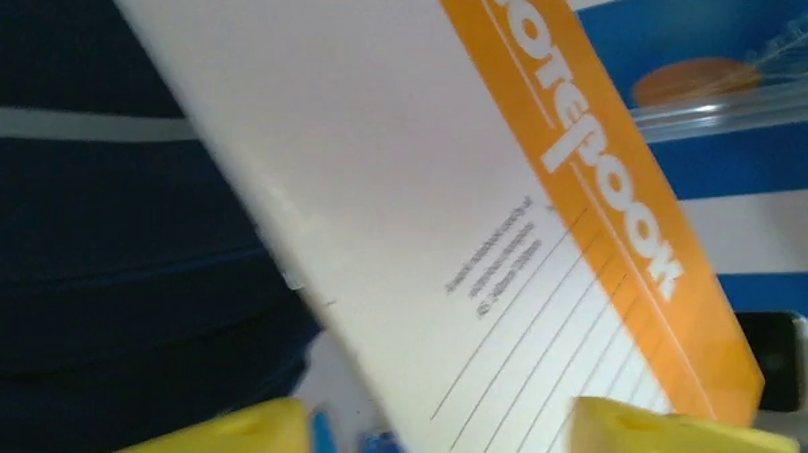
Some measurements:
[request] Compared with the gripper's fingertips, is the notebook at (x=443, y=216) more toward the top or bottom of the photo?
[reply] top
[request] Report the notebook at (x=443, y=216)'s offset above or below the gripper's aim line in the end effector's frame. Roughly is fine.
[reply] up by 2 centimetres
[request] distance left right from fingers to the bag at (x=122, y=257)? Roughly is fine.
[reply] left by 12 centimetres
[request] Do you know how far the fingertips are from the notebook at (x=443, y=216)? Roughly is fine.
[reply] 5 centimetres
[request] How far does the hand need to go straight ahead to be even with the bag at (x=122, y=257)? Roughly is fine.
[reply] 10 centimetres
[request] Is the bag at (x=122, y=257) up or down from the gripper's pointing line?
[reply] down
